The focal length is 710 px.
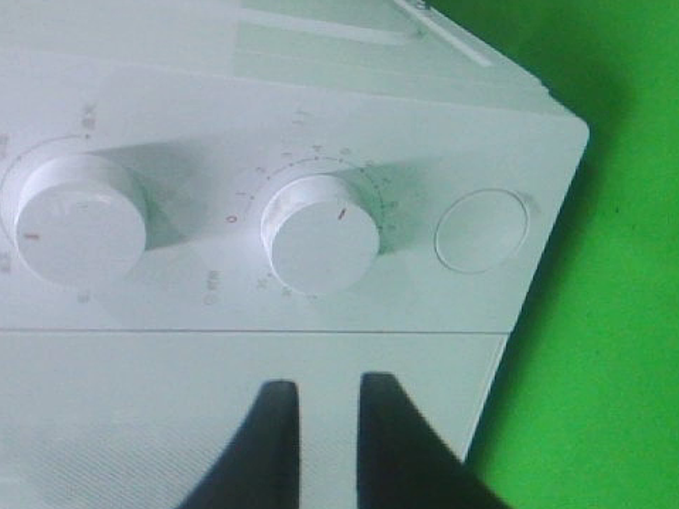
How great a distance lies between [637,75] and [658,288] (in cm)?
8.3

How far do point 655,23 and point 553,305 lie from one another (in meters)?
0.11

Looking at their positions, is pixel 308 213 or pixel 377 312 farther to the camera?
pixel 377 312

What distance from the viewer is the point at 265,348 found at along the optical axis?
0.27 metres

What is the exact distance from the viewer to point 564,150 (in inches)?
9.73

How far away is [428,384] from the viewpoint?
0.963 feet

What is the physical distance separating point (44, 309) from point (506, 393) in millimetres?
191

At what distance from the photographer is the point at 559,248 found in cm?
29.2

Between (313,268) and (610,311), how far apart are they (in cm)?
11.1

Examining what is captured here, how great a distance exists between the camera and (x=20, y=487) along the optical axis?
0.28 m

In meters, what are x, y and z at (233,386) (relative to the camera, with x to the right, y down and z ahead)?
(-0.041, 0.051, 0.274)

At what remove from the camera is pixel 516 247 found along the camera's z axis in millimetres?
262

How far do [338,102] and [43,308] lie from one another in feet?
0.39

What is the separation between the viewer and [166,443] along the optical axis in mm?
283

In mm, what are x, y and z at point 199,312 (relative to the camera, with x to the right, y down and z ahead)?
(-50, 21, 252)

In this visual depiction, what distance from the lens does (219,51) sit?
0.23 meters

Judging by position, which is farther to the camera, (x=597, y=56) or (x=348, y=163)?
(x=597, y=56)

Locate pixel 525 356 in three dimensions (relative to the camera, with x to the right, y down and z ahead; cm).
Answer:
(7.8, 4.3, 30.2)

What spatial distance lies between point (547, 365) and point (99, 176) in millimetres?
186

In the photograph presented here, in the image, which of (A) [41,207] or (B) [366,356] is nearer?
(A) [41,207]

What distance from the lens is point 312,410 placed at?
0.948 ft
